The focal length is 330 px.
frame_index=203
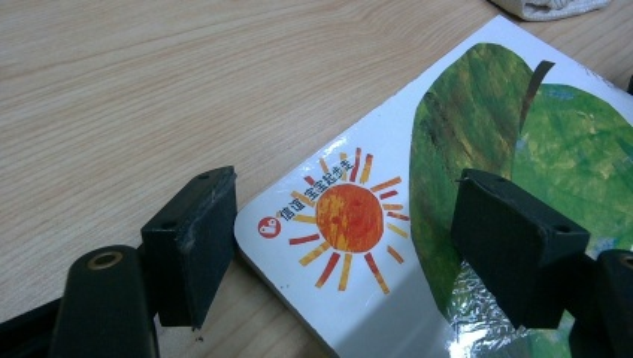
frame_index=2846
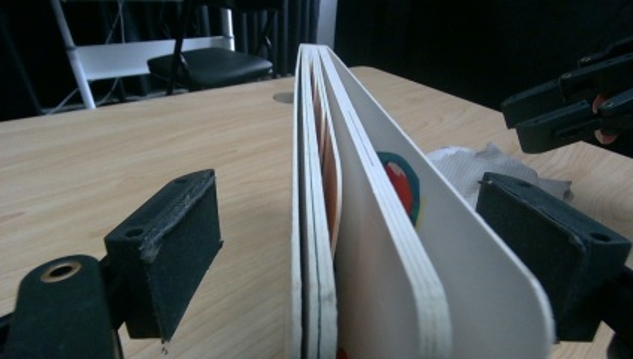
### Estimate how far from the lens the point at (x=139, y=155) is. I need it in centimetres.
roughly 32.0cm

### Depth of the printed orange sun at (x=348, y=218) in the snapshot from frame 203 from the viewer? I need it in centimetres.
roughly 10.3cm

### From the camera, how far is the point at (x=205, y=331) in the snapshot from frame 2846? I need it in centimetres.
roughly 17.3cm

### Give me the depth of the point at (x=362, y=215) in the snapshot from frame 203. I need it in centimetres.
roughly 10.4cm

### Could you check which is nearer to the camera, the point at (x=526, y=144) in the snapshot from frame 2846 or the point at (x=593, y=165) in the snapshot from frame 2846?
the point at (x=526, y=144) in the snapshot from frame 2846

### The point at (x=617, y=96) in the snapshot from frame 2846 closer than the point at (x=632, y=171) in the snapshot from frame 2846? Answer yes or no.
yes

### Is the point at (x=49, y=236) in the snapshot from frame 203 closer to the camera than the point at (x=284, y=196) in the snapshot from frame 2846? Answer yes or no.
yes

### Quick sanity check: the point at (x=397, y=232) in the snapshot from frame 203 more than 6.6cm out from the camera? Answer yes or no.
yes

